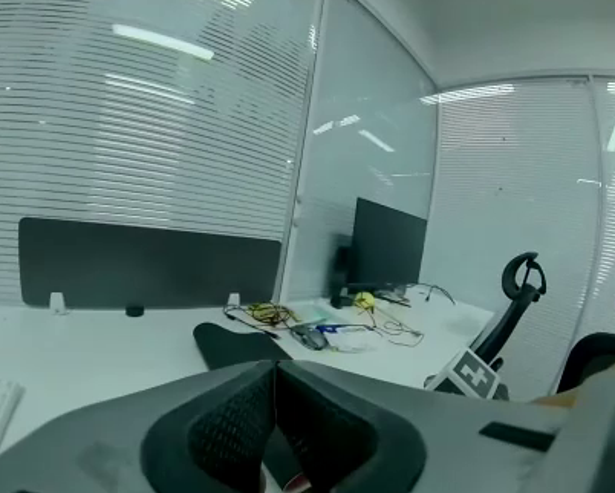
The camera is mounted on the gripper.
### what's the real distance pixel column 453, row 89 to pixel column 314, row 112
1.516 m.

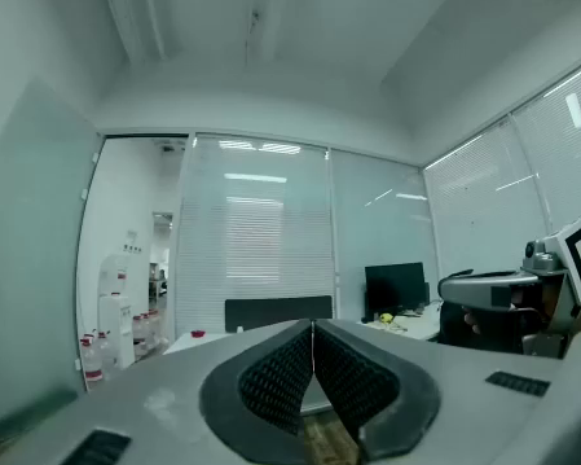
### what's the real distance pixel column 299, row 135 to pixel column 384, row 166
0.975 m.

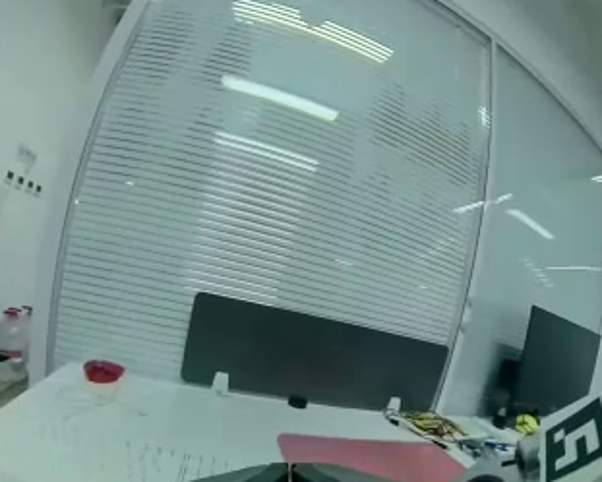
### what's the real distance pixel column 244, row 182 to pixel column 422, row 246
0.562 m.

